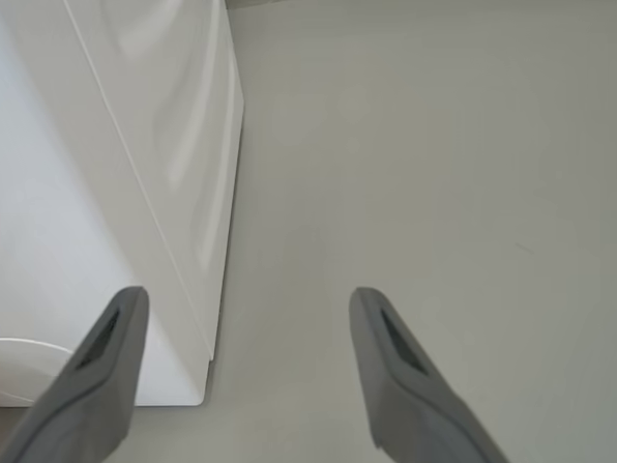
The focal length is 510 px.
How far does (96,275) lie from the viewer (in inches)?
10.09

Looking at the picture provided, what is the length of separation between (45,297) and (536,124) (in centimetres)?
56.3

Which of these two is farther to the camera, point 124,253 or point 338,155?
point 338,155

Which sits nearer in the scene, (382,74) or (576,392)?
(576,392)

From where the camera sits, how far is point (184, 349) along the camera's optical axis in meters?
0.34

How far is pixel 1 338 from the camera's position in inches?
11.87

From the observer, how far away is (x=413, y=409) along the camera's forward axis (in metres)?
0.08

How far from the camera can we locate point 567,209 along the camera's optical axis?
0.54 m

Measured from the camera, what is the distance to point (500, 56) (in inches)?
29.05

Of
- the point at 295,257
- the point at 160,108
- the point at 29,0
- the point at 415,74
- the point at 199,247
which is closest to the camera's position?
the point at 29,0

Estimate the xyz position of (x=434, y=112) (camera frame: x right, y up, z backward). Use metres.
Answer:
(0.149, 0.145, -0.663)

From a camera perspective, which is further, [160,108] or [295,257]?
[295,257]

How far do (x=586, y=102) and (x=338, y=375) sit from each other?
462 millimetres

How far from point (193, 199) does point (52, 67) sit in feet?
0.66

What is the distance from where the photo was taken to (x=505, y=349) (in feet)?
1.42

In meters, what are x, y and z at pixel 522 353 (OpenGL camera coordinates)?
(0.168, -0.099, -0.429)

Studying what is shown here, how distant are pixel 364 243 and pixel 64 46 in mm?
364

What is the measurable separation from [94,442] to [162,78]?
30.1cm

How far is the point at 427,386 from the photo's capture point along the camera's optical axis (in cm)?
8.5

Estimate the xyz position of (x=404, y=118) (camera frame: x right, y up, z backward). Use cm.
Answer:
(11.3, 13.8, -66.0)

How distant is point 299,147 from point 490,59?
0.978 ft

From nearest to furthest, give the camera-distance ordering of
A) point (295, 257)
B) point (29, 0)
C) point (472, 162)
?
point (29, 0) → point (295, 257) → point (472, 162)

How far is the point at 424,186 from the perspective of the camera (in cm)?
57.2
